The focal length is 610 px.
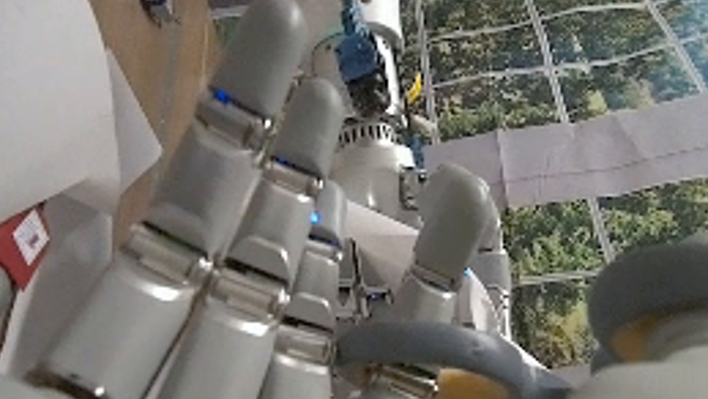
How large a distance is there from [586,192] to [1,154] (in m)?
0.733

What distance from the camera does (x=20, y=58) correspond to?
287 millimetres

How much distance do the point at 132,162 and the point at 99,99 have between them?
0.148 meters

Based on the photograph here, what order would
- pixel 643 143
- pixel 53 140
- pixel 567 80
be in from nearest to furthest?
pixel 53 140, pixel 643 143, pixel 567 80

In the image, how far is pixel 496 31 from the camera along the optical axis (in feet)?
3.665

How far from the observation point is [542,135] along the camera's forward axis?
92.8cm

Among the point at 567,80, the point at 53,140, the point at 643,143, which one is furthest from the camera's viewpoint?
the point at 567,80

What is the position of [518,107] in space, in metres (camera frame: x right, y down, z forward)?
(0.258, -0.126, 0.978)

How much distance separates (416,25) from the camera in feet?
3.816

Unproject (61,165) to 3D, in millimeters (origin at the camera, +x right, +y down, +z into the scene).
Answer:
(-147, -13, 321)

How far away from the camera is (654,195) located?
812 mm

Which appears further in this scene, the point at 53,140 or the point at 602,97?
the point at 602,97

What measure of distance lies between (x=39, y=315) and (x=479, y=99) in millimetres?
780

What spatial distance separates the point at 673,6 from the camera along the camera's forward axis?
1.073 metres

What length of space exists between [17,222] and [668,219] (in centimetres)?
74.1

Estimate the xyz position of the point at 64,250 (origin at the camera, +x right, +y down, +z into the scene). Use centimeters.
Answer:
(-18.8, 3.3, 40.4)

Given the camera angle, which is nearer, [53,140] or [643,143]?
[53,140]

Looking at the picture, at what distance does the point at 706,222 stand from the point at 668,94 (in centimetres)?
24.2

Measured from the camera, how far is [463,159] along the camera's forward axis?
0.920 meters

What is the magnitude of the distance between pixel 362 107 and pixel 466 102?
64.5cm

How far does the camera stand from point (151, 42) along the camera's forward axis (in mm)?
699

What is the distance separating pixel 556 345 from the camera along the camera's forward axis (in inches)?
27.51
